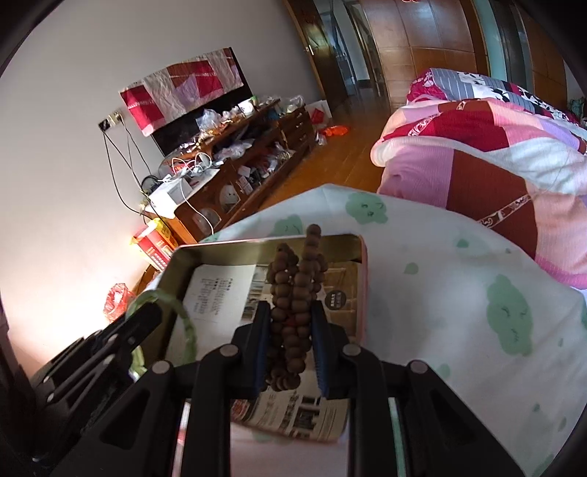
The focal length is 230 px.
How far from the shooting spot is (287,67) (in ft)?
6.04

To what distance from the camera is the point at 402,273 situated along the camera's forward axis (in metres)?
0.17

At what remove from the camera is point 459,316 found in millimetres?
128

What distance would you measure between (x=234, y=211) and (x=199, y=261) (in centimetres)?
109.3

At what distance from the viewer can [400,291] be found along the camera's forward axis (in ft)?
0.54

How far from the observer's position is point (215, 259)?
242 mm

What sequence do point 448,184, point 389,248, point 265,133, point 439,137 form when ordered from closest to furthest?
point 389,248 < point 448,184 < point 439,137 < point 265,133

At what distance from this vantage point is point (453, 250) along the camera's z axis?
162mm

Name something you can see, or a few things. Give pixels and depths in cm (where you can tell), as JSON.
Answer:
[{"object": "bed", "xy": [440, 293], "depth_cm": 14.6}, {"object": "wooden bead strand", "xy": [291, 293]}]

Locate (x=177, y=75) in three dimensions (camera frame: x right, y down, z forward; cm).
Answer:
(-68.3, -109.5, 96.3)

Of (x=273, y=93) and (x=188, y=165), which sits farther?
(x=273, y=93)

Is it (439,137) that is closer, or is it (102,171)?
(439,137)

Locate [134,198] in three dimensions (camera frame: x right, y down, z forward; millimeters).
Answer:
(-948, -322, 1145)

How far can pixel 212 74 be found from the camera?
115.1 cm

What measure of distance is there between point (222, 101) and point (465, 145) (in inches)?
60.77

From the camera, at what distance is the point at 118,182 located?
1.03 metres

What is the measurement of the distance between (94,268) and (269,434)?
1.47m

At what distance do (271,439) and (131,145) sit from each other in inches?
59.55
